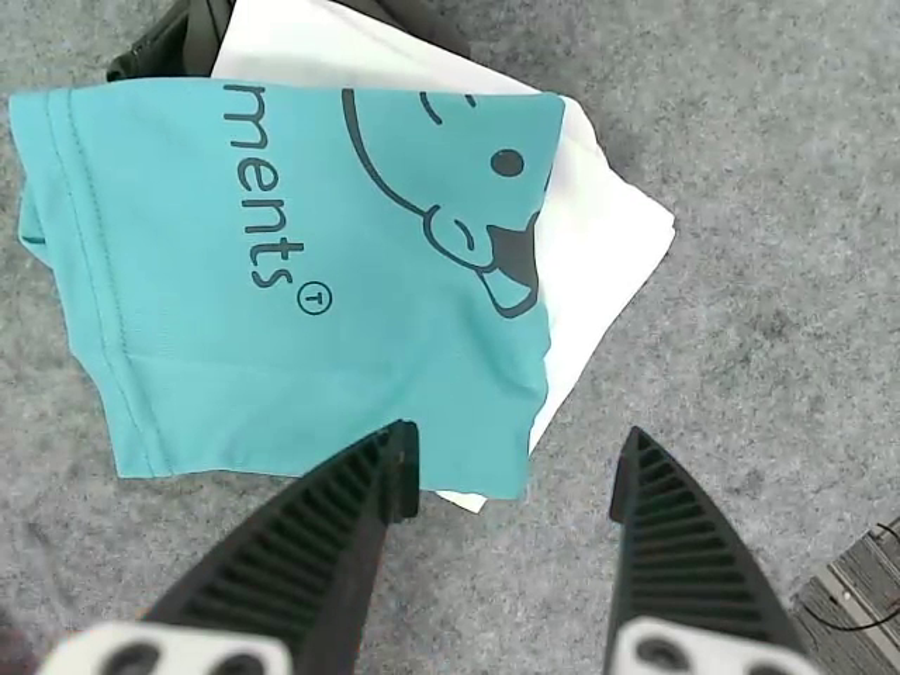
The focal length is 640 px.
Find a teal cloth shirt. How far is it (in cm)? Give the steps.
Location: (296, 267)
Edges: (56, 275), (539, 296)
Size in pixels = √((539 − 56)² + (296 − 275)²) = 483 px
Real size ≈ 15.4 cm
Depth = focal length × real size ÷ size in pixels = 640 × 15.4 ÷ 483 = 20.4 cm
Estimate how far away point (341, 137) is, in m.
0.196
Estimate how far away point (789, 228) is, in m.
0.265
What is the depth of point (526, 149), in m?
0.199
